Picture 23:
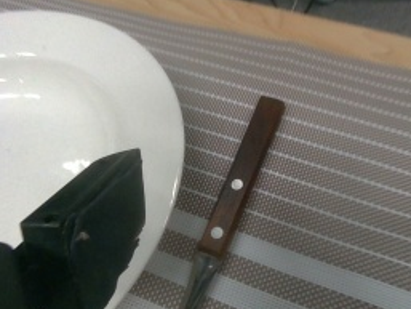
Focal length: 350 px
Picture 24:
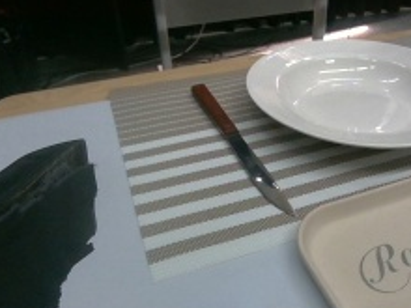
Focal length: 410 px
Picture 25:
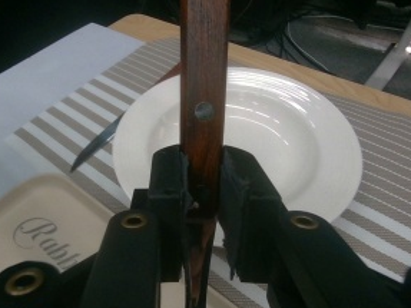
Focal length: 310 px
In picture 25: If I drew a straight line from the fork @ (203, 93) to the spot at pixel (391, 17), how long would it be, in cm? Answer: In the real scene, the fork @ (203, 93) and the spot at pixel (391, 17) are separated by 210 cm, point to point.
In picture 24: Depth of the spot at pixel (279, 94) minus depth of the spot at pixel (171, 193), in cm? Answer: Depth-wise, the spot at pixel (279, 94) exceeds the spot at pixel (171, 193) by 6 cm.
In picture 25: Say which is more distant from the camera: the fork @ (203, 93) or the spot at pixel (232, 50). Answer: Of the fork @ (203, 93) and the spot at pixel (232, 50), the one with the larger depth is the spot at pixel (232, 50).
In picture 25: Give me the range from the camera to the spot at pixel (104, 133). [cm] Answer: The camera sees the spot at pixel (104, 133) at a depth of 33 cm.
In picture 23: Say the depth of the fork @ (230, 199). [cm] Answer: Looking through the camera, the fork @ (230, 199) is about 18 cm away.
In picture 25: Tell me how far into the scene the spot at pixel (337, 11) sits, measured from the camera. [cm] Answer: The photo places the spot at pixel (337, 11) at a depth of 183 cm.
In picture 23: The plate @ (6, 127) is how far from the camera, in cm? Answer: The distance between the lens and the plate @ (6, 127) is 22 cm.
